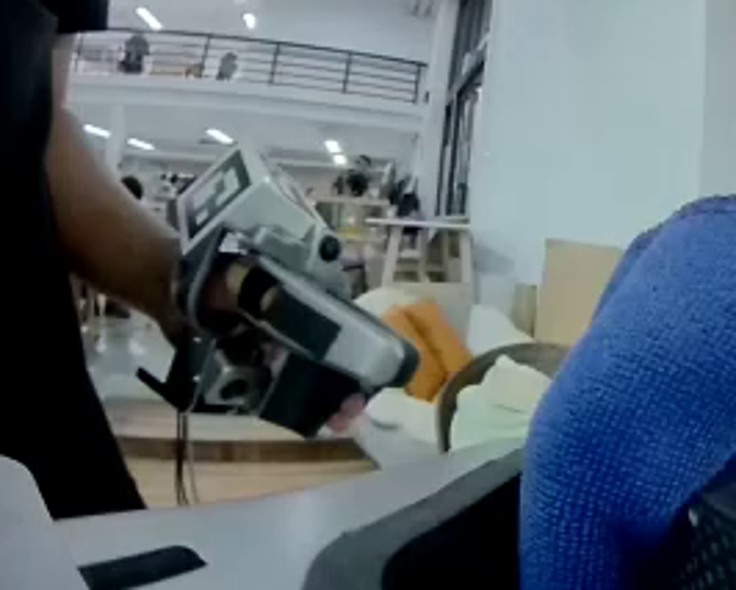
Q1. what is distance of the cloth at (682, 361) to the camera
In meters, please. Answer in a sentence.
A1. Its depth is about 0.05 m.

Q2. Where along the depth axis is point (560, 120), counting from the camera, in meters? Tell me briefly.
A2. Roughly 1.58 m from the viewpoint.

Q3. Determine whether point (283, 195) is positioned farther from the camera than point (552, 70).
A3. No.

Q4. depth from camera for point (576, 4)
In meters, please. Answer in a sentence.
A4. The depth is 1.41 m.

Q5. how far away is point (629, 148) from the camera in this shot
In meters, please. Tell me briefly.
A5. 1.06 m, roughly.

